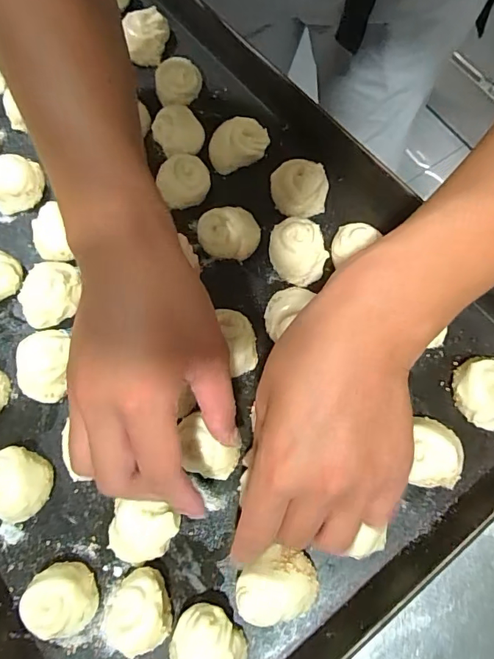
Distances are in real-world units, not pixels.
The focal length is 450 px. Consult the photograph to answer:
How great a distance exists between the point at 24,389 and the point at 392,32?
533mm

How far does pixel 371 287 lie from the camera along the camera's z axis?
0.218m

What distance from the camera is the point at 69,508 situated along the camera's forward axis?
1.011ft

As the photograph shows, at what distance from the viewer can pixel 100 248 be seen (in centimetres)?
23.2

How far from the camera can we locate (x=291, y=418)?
0.685 ft

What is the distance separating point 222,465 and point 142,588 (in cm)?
8.3

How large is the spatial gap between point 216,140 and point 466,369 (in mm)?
265

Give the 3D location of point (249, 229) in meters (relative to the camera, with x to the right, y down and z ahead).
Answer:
(0.002, -0.077, 0.349)

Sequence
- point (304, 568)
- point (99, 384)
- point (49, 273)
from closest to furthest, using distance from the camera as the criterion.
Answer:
point (99, 384)
point (304, 568)
point (49, 273)

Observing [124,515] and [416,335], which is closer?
[416,335]

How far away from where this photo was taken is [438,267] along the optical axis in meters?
0.211

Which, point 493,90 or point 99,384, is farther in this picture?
point 493,90

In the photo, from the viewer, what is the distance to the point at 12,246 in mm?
383

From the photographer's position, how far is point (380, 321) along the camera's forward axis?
214 millimetres

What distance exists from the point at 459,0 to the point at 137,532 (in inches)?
23.59

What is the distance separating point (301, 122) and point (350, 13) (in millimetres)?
195

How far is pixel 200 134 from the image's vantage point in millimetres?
389

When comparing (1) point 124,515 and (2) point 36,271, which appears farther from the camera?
(2) point 36,271

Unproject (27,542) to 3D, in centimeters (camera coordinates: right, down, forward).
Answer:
(-14.6, 14.2, 30.2)

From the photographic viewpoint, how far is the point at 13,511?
293mm

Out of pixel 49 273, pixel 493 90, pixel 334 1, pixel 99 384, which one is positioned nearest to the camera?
pixel 99 384

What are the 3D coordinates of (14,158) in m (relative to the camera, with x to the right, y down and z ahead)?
(-0.193, -0.142, 0.378)

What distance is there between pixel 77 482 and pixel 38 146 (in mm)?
215
